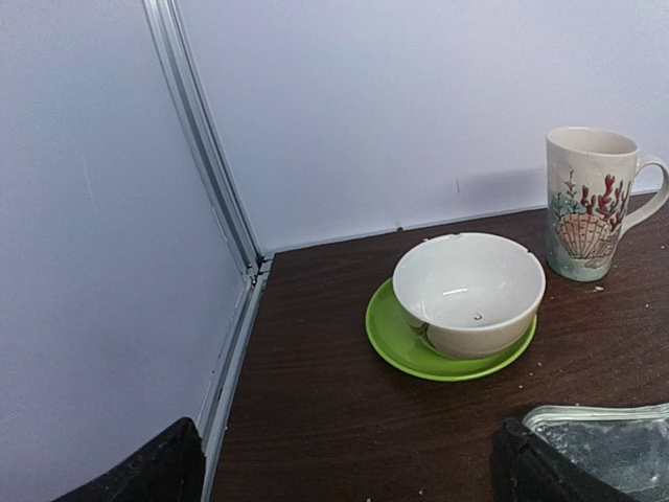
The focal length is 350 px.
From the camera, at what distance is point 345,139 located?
429 millimetres

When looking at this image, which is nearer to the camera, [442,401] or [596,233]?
[442,401]

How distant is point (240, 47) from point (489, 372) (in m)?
0.44

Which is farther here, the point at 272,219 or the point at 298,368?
the point at 272,219

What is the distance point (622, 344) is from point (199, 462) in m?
0.32

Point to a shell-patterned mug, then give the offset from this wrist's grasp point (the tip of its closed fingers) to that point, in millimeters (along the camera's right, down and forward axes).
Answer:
[587, 204], offset (214, -103, 162)

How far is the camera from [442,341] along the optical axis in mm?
228

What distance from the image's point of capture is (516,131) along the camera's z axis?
40.6 cm

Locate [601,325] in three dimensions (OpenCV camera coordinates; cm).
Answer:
(23.3, 5.8, 25.5)

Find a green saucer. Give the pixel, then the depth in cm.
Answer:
[416,357], 26.8 cm

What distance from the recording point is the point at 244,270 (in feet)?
1.63

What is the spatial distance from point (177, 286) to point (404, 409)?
251 mm

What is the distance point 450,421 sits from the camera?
0.23 metres

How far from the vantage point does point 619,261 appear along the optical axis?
31.1 cm

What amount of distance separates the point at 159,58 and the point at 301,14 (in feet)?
0.59

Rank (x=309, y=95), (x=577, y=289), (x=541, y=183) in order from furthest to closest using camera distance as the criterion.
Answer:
1. (x=541, y=183)
2. (x=309, y=95)
3. (x=577, y=289)

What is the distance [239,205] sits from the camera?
478mm

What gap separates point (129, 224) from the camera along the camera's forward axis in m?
0.27

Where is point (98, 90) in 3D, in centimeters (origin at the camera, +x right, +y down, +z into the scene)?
(-21.8, -15.2, 23.6)
